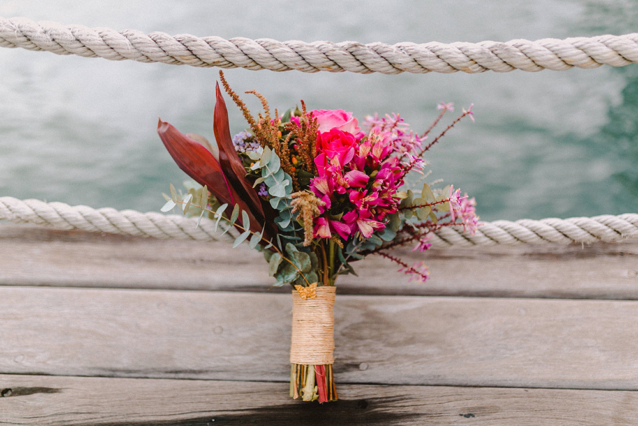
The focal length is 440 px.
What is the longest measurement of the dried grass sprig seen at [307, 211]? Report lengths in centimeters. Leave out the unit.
5.9
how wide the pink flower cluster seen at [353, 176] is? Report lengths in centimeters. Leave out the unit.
10.6
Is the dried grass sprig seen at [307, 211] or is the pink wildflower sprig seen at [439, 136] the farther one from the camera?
pink wildflower sprig
